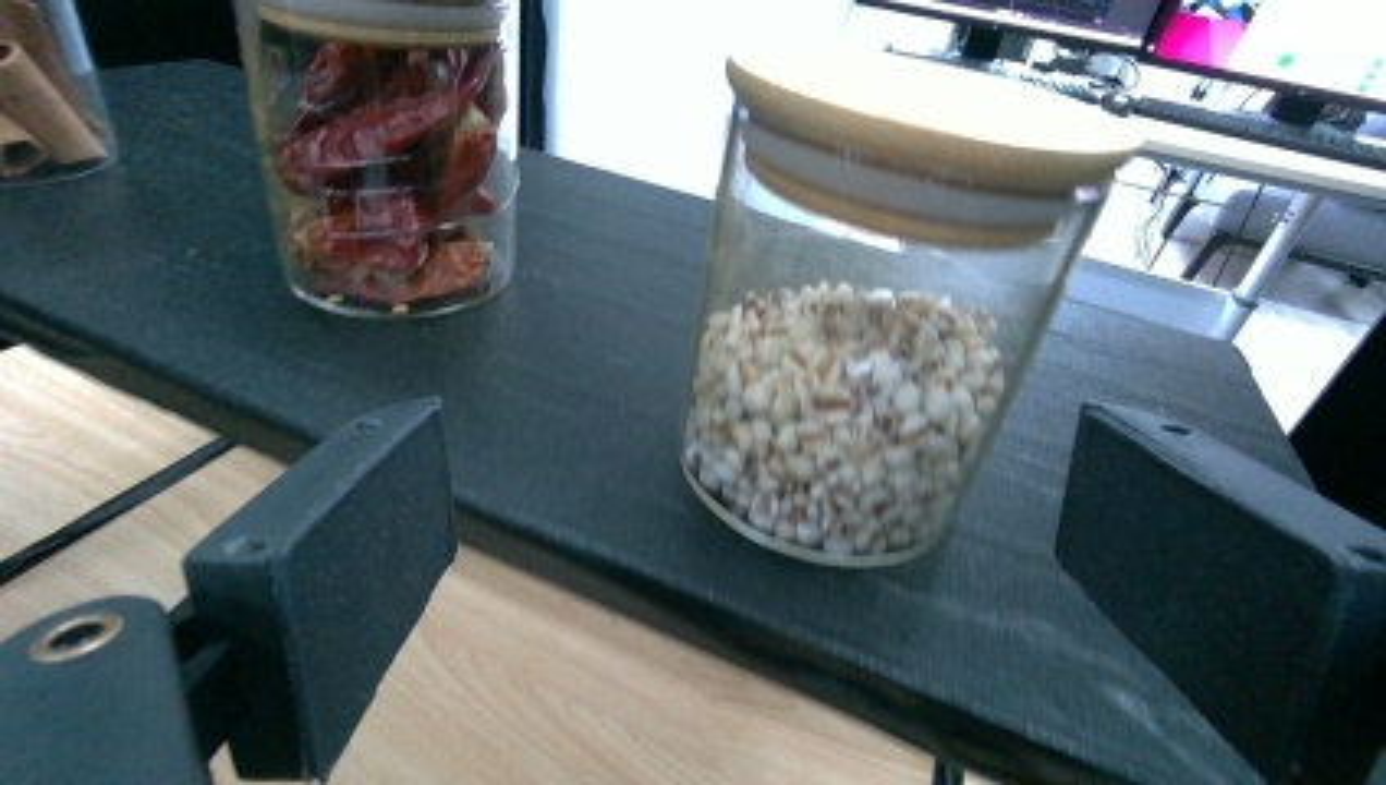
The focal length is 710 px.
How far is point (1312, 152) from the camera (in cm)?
130.6
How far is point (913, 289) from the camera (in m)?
0.11
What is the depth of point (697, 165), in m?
1.78
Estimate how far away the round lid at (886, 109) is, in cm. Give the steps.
Physical size: about 6.0 cm
Opposite edges: (728, 74), (1120, 163)
Size in pixels = sqrt((1120 - 728)^2 + (163 - 74)^2) = 402 px
Distance from the camera = focal length * physical size / size in pixels = 710 * 6.0 / 402 = 10.6 cm
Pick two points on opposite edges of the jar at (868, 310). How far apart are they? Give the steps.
Physical size: about 5.9 cm
Opposite edges: (707, 291), (1044, 331)
Size in pixels = sqrt((1044 - 707)^2 + (331 - 291)^2) = 339 px
